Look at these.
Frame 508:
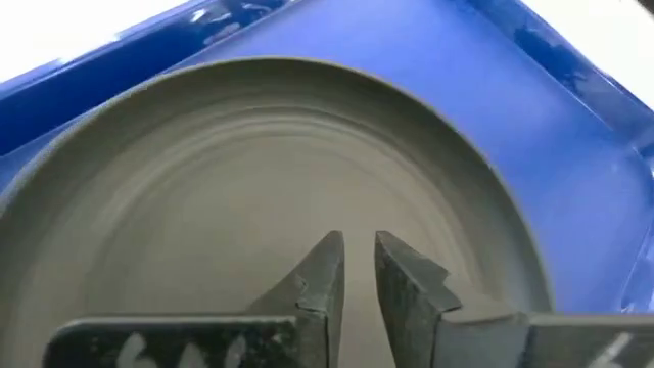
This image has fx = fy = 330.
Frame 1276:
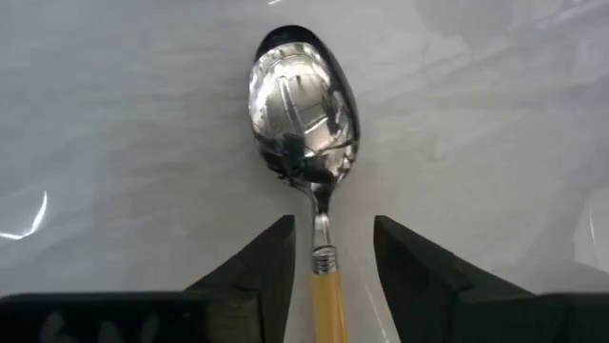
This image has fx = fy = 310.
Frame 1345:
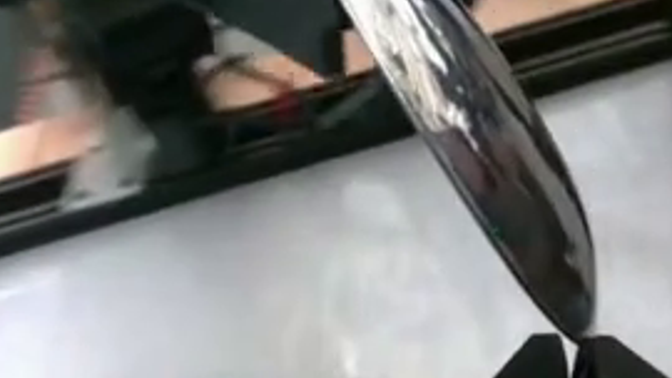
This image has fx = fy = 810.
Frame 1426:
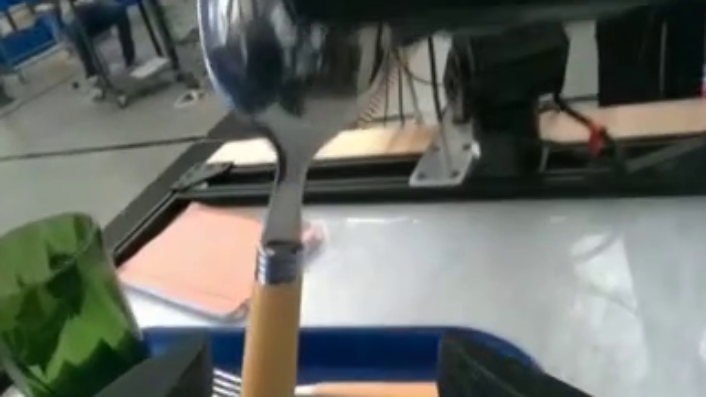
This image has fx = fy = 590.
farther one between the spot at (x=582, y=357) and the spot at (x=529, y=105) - the spot at (x=529, y=105)
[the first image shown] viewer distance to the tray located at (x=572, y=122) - 27.9 centimetres
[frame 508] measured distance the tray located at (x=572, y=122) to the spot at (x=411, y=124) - 18.3 centimetres
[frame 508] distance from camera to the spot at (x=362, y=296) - 16.7 centimetres
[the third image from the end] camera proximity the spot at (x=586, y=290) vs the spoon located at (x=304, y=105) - the spoon located at (x=304, y=105)
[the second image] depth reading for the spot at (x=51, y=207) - 9.6 centimetres
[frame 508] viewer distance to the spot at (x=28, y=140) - 16.1 centimetres
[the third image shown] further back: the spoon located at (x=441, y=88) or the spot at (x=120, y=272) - the spot at (x=120, y=272)
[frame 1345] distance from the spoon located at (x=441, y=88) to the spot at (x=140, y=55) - 45.0 centimetres
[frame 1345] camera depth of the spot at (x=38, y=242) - 58.5 centimetres
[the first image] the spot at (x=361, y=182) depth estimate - 19.3 centimetres
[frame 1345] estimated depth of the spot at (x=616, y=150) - 47.6 centimetres
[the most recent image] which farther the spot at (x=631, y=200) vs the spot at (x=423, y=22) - the spot at (x=631, y=200)
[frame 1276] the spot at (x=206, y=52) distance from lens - 10.1 centimetres
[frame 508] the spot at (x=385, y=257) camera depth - 8.9 centimetres
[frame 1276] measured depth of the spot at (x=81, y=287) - 10.3 centimetres
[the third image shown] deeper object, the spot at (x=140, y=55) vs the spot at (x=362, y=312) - the spot at (x=140, y=55)
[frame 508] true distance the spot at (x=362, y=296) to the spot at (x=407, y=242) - 4.0 centimetres
